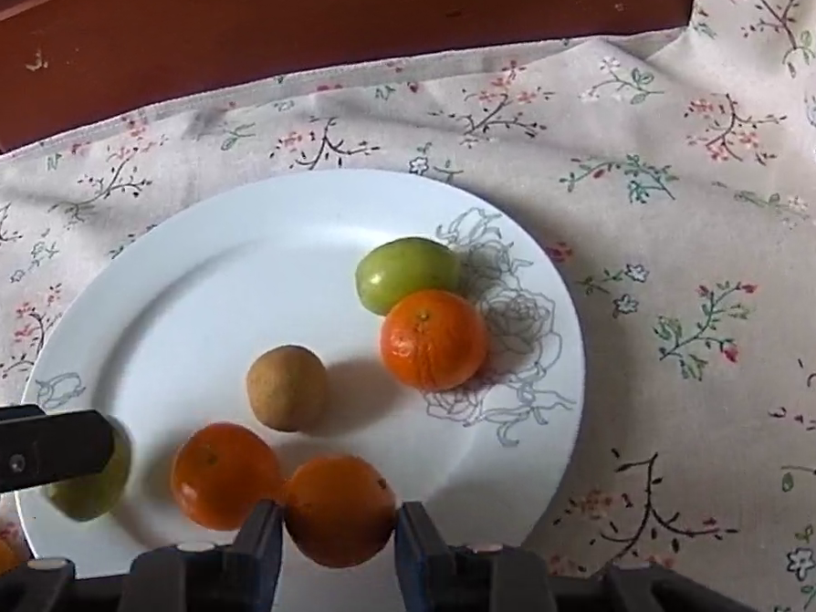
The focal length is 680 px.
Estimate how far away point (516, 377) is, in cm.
20.8
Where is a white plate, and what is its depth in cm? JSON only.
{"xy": [196, 327], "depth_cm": 26.4}
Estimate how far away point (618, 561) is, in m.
0.17
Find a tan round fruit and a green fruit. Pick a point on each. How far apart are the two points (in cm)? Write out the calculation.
Tan round fruit: pixel (287, 387), depth ≈ 21.1 cm
Green fruit: pixel (406, 275), depth ≈ 22.4 cm
Difference in the image plane ≈ 5.3 cm
Depth difference = 22.4 - 21.1 = 1.3 cm
Total distance = sqrt(difference in the image plane^2 + depth difference^2) = sqrt(5.3^2 + 1.3^2) = 5.5 cm
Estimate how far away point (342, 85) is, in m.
0.34
